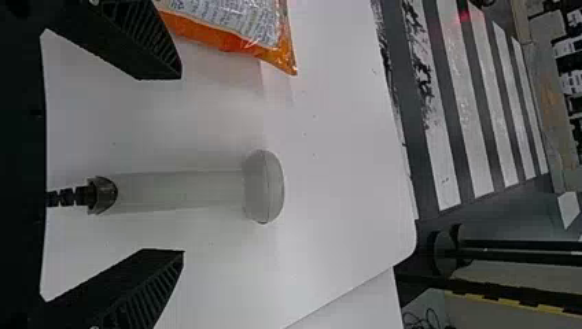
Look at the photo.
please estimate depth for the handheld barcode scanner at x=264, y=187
About 0.26 metres.

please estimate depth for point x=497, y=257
About 1.80 metres.

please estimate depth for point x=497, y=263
About 2.36 metres.

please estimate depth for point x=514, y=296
About 1.10 metres.

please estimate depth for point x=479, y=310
About 1.88 metres.

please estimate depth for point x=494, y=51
About 3.92 metres.

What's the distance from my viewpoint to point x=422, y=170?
About 2.13 metres.

